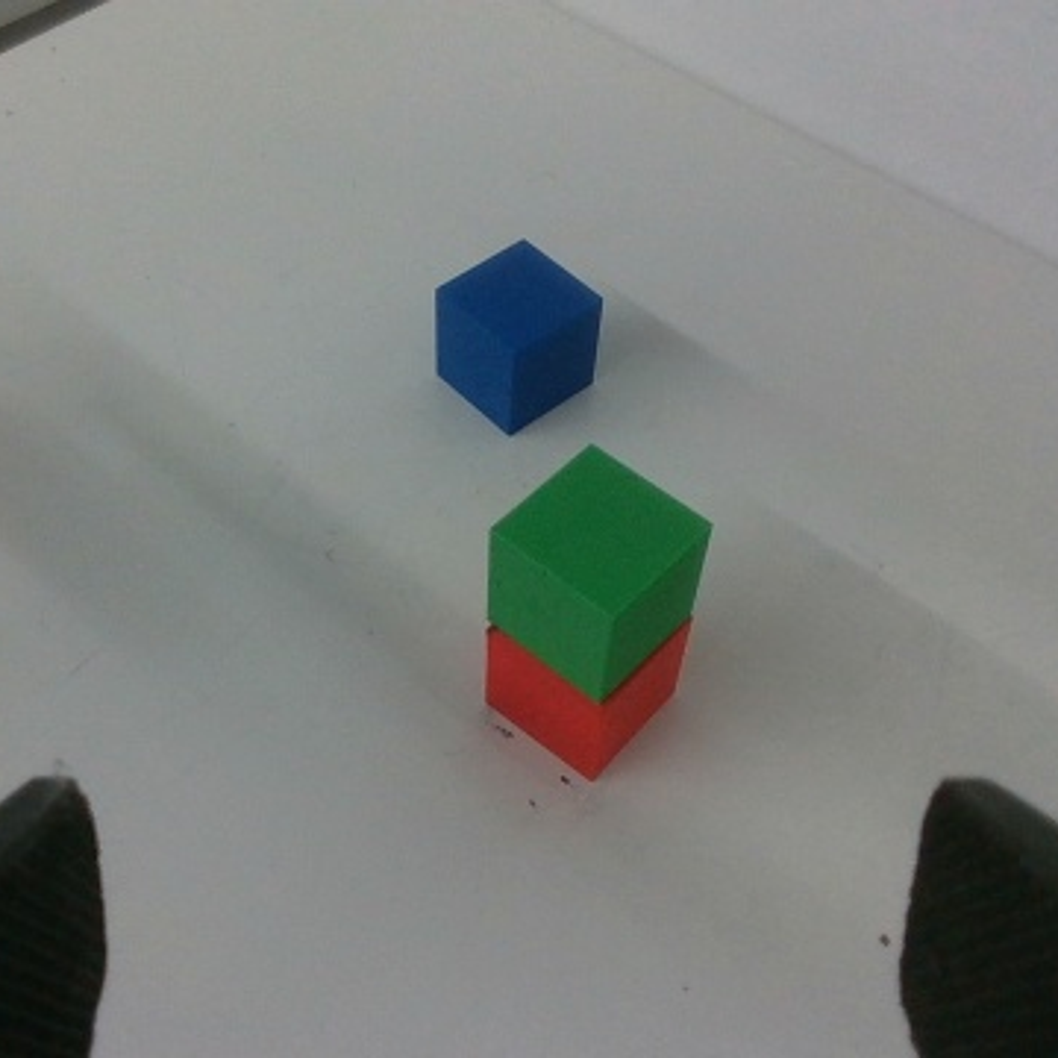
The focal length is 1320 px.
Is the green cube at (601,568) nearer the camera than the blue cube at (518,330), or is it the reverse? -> green cube
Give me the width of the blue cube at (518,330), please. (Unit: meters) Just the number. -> 0.070
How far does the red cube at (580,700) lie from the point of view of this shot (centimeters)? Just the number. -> 44.0
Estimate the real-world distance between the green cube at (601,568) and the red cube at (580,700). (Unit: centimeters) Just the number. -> 6.1
